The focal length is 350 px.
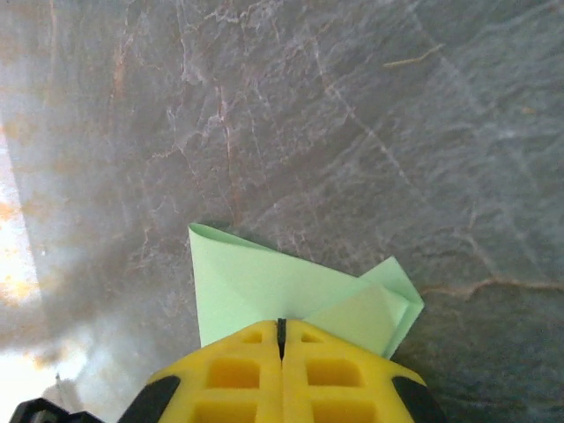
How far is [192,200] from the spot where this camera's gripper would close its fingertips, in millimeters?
59

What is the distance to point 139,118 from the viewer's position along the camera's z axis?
0.14 m

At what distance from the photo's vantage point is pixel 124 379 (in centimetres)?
24.7

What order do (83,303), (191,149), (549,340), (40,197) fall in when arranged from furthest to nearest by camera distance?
(40,197)
(83,303)
(191,149)
(549,340)

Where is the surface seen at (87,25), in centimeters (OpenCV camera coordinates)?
(-10.0, -9.3, 17.3)

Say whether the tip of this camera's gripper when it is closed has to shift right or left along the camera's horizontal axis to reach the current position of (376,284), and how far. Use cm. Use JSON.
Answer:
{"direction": "right", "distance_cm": 1.8}

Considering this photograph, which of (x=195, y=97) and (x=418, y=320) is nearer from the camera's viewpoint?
(x=418, y=320)

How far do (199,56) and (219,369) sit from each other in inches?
3.44

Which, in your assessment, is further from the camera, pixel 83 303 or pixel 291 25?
pixel 83 303

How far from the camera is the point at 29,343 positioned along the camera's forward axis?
612 millimetres

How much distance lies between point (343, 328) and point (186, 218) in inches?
2.98

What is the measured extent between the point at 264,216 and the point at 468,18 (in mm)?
63

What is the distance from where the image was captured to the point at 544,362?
5.2 cm

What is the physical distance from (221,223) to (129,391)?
0.673 feet

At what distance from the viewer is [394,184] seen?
0.212ft

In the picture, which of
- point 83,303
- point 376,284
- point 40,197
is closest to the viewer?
point 376,284

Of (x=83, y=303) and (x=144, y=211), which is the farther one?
(x=83, y=303)

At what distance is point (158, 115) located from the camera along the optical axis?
0.13m

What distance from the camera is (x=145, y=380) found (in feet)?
0.68

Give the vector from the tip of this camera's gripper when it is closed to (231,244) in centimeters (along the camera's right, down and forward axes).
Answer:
(-1.7, -2.4, 1.4)

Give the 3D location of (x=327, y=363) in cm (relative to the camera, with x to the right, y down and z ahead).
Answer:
(0.9, 3.2, 7.2)

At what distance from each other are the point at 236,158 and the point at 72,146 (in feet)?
0.64

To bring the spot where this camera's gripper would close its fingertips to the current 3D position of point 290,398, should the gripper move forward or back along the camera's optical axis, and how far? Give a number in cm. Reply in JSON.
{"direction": "back", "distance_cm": 3.6}

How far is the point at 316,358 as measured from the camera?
7.1 cm

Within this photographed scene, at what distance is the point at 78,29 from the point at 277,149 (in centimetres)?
16.7

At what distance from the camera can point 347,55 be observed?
6.7cm

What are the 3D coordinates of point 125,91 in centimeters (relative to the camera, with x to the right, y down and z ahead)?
(-7.1, -5.2, 15.1)
